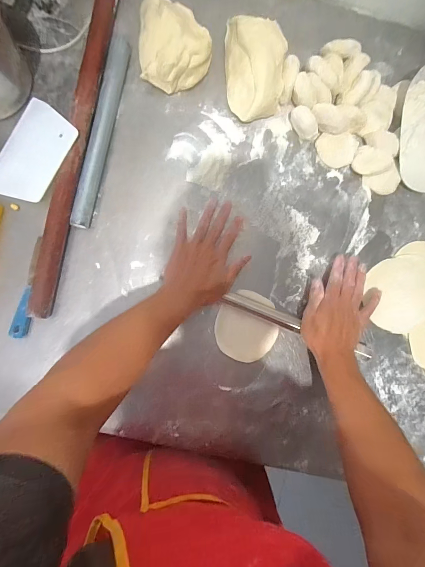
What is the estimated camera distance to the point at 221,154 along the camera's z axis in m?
0.487

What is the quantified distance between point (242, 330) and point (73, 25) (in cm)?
55.3

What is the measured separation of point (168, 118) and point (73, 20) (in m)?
0.219

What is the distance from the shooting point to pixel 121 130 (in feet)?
1.543

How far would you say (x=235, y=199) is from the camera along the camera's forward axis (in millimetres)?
488

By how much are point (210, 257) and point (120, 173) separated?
0.196 meters

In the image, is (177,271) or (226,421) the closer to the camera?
(177,271)

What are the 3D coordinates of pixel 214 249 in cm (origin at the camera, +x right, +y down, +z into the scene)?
(0.3, -4.9, 44.5)

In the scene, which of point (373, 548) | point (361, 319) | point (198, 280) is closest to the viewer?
point (373, 548)

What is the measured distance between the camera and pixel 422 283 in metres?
0.501

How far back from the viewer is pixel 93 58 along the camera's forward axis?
462mm

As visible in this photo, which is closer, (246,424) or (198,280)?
(198,280)

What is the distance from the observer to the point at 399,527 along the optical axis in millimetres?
281

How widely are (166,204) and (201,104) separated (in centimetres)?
17.4

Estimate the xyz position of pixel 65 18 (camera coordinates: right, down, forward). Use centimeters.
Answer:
(-23.3, -42.1, 48.5)

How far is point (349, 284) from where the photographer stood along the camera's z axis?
464mm

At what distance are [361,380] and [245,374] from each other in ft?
0.535

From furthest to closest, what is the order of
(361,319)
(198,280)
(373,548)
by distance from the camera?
(361,319) → (198,280) → (373,548)

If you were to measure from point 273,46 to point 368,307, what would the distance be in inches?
16.09

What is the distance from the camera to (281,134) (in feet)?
1.646

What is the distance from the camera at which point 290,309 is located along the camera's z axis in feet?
1.603

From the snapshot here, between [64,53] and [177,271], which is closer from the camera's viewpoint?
[177,271]

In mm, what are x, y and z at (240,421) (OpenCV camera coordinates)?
(43, 214, 469)
